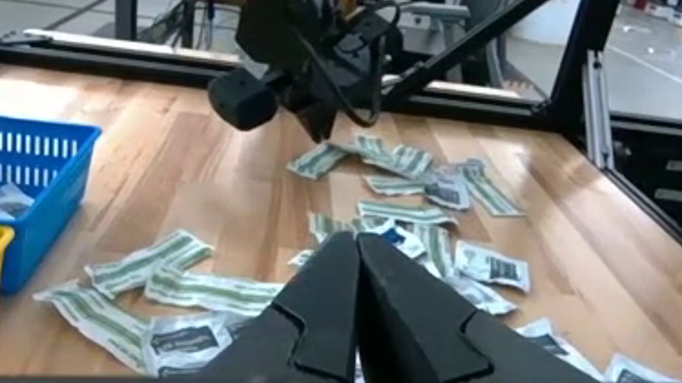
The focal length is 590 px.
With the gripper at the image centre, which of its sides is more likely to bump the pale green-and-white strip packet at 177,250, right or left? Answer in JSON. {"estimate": "left"}
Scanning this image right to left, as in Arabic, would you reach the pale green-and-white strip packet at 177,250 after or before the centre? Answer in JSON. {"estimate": "after"}
